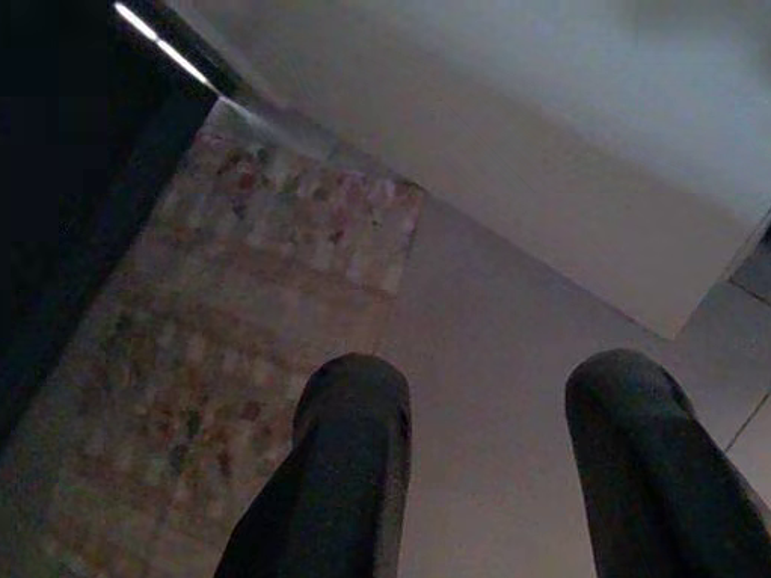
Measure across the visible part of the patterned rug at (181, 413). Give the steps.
True span ≈ 61.4 cm
Opposite edges: (83, 574), (331, 169)
Span in pixels = √((331 − 83)² + (574 − 169)²) = 475 px
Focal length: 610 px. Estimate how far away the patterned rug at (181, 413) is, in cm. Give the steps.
Depth = focal length × true span / span in pixels = 610 × 61.4 / 475 = 78.9 cm
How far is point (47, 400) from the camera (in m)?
0.837
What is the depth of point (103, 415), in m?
0.806
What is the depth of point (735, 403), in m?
0.596
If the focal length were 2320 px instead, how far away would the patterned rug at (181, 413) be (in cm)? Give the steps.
Depth = focal length × true span / span in pixels = 2320 × 61.4 / 475 = 299.9 cm
